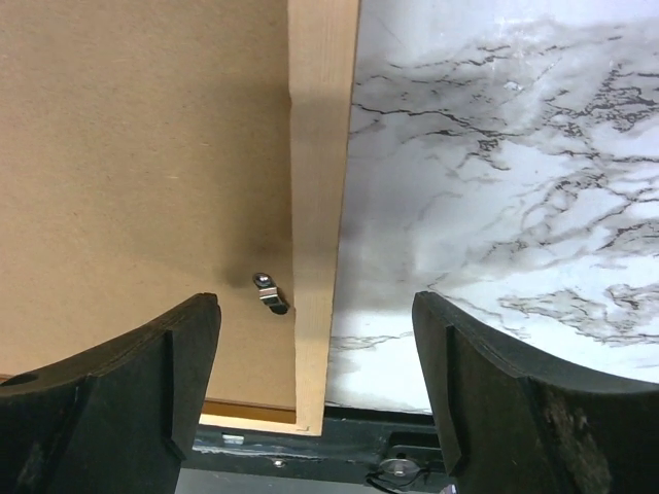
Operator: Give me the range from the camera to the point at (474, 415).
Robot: 3.5 in
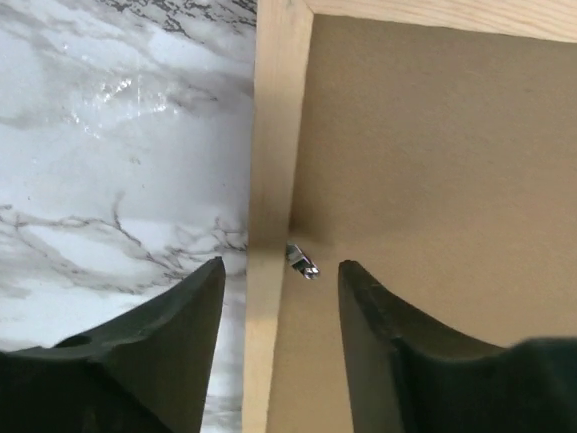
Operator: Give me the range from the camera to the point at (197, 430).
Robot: 4.2 in
